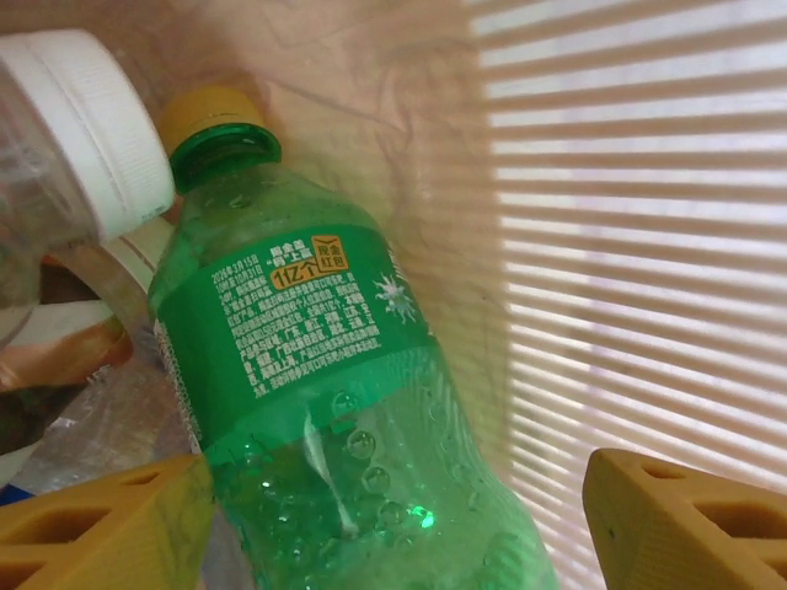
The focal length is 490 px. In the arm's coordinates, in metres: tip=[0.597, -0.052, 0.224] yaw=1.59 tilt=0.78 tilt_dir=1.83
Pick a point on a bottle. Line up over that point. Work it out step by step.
Bottle: at (353, 479)
Spot straight below the gripper: (398, 475)
Offset right in the image ~ -0.010 m
Offset up in the image ~ 0.003 m
Image right, in the arm's axes = (cos(yaw), sin(yaw)) = (cos(1.59), sin(1.59)) = (-0.019, 1.000)
Image up, in the arm's axes = (-sin(yaw), cos(yaw)) = (-1.000, -0.019)
Move = offset right * image right + offset up * image up = -0.010 * (-0.019, 1.000) + 0.003 * (-1.000, -0.019) = (-0.003, -0.010) m
Goal = tip + move = (0.597, -0.052) + (-0.003, -0.010) = (0.594, -0.062) m
Length of the move = sqrt((-0.003)**2 + (-0.010)**2) = 0.010 m
Lined up before moving (within 0.02 m)? 0.010 < 0.02, so yes
